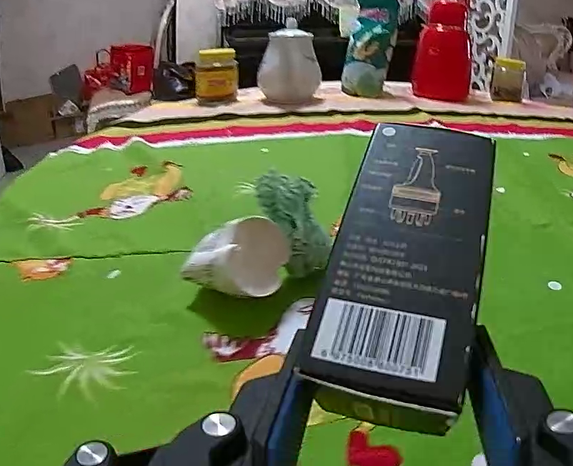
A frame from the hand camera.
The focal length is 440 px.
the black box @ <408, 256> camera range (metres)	0.106
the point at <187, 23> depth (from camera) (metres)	2.552
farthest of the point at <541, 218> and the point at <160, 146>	point at <160, 146>
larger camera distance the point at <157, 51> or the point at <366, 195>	point at <157, 51>
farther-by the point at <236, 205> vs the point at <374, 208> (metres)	0.326
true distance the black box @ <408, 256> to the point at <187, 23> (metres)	2.868
